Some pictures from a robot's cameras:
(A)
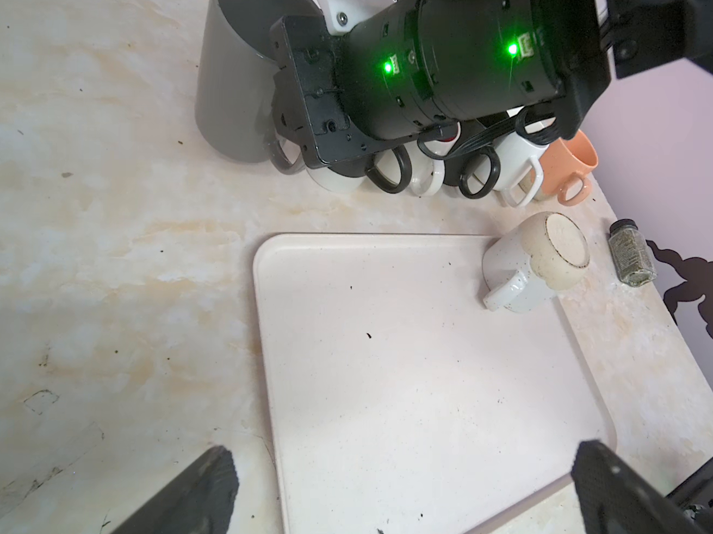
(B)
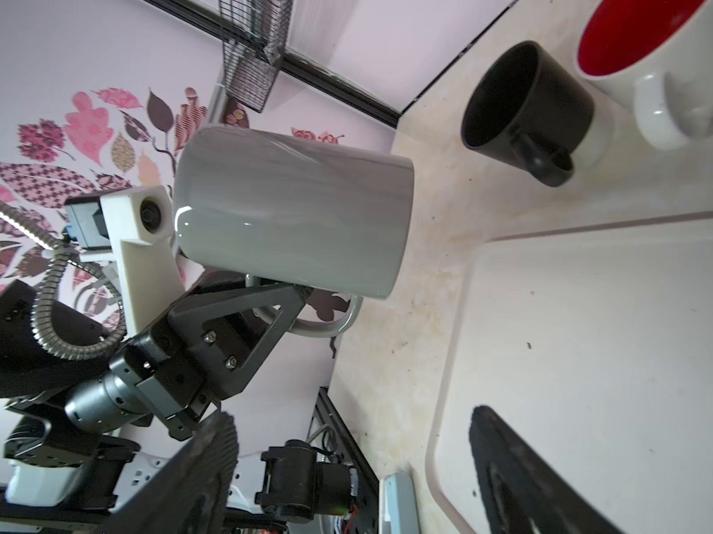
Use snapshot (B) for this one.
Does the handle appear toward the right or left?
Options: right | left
right
